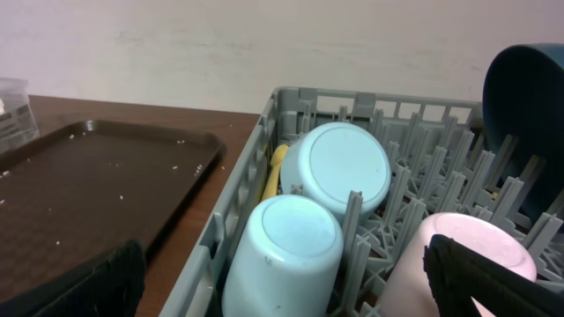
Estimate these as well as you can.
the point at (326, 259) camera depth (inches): 5.9
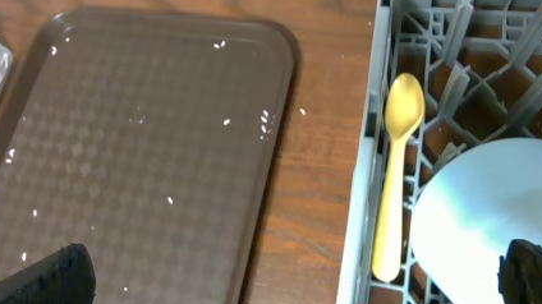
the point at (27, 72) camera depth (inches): 18.0
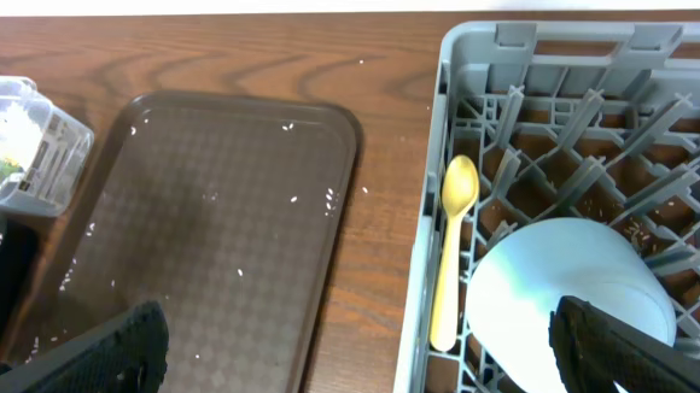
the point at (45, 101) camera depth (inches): 16.0
